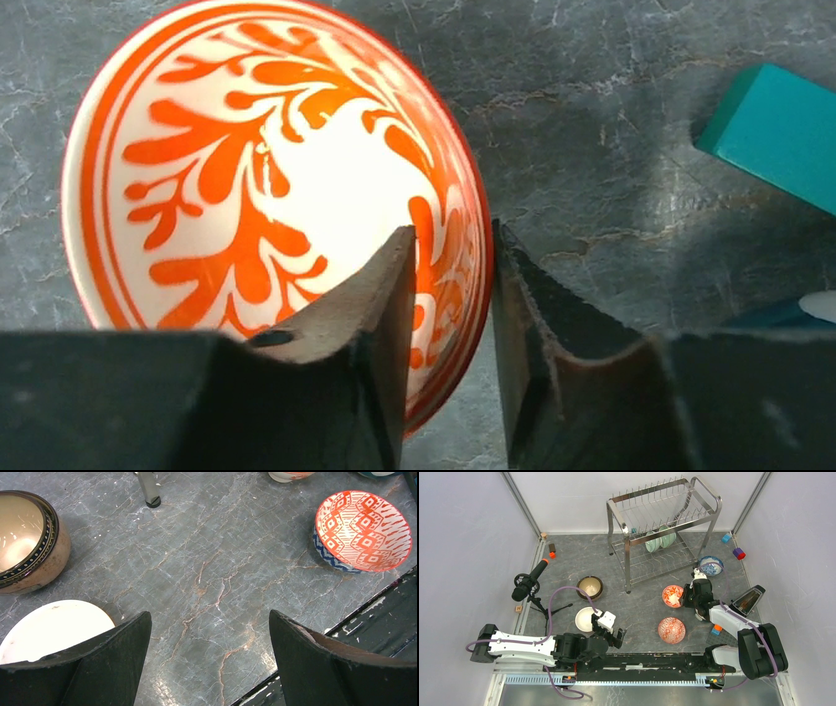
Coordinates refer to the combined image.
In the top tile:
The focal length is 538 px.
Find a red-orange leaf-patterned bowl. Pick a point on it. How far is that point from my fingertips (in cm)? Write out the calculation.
Where the fingertips would meet: at (453, 236), depth ≈ 15.0 cm
Red-orange leaf-patterned bowl: at (258, 150), depth ≈ 16.1 cm
Forward = object depth - fingertip depth = 16.1 - 15.0 = 1.1 cm
Right of the fingertips ≈ -5.9 cm
Down from the fingertips ≈ -2.5 cm
Total distance = √(forward² + right² + down²) = √(1.1² + (-5.9)² + (-2.5)²) = 6.5 cm
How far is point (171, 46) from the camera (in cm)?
13.3
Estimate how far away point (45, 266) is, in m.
0.227
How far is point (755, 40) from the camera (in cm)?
14.5
